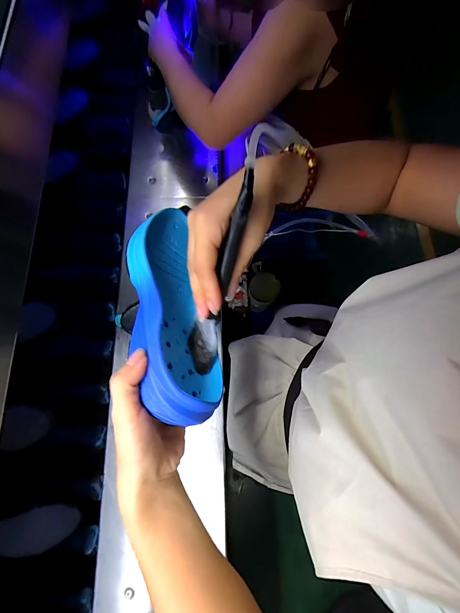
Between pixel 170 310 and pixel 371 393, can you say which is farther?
pixel 170 310

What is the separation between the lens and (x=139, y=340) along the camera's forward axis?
0.822ft

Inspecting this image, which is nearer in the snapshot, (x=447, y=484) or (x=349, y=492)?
(x=447, y=484)

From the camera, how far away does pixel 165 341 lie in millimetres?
269

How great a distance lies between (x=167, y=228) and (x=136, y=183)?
0.540 meters

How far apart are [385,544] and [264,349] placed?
30.5 centimetres

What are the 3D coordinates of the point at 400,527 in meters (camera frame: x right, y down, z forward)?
(0.092, 0.119, 0.157)

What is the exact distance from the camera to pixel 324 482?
22.0 cm

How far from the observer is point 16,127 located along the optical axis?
25.25 inches

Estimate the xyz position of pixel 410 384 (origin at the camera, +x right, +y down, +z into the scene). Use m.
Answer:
(0.106, 0.046, 0.171)

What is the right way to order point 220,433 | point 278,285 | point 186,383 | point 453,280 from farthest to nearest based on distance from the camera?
1. point 278,285
2. point 220,433
3. point 186,383
4. point 453,280

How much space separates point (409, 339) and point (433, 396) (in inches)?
1.53

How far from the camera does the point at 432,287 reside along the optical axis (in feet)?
0.656

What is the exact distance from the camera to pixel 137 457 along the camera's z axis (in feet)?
0.711

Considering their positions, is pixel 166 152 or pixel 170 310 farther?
pixel 166 152

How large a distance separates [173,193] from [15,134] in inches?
14.60

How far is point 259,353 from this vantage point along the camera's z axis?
0.462 meters

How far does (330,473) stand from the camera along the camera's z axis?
21.5 cm

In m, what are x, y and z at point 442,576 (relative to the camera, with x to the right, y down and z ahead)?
(0.100, 0.127, 0.137)

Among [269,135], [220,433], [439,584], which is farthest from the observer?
[269,135]

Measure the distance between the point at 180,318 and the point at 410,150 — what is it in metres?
0.296

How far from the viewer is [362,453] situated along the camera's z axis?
0.613ft

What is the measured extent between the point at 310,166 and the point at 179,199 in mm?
629
